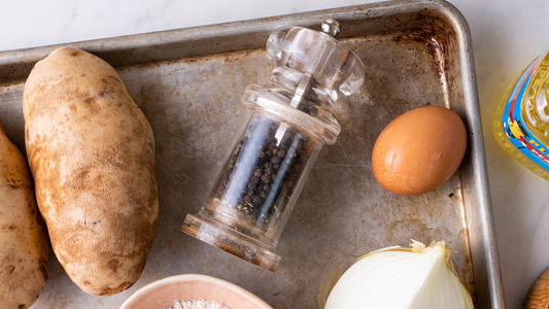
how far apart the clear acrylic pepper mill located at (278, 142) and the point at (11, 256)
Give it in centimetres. Approx. 15.4 centimetres.
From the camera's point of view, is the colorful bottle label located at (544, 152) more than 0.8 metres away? No.
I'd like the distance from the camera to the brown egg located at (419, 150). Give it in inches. Approx. 13.9 inches.
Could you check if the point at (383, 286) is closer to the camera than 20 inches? Yes.
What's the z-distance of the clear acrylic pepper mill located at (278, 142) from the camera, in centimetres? Approx. 36.0 centimetres.
